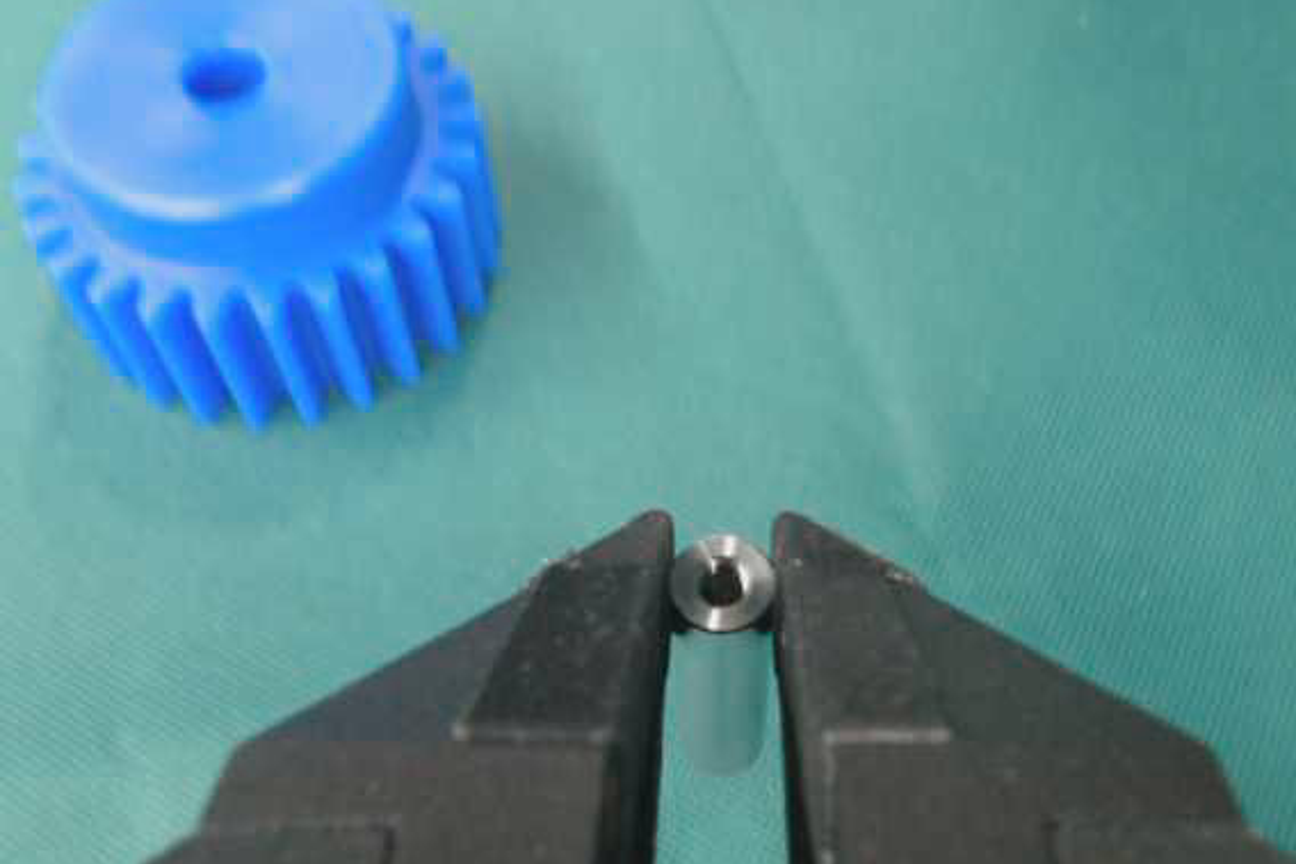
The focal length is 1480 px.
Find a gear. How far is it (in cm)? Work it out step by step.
Pixel: (256, 199)
Edges: (60, 293), (466, 79)
Size in pixels = sqrt((466 - 60)^2 + (293 - 79)^2) = 459 px
Physical size ≈ 7.9 cm
Depth = focal length * physical size / size in pixels = 1480 * 7.9 / 459 = 25.5 cm
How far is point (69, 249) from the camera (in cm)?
24.6
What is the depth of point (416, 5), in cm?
31.7
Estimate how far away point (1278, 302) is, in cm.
27.6
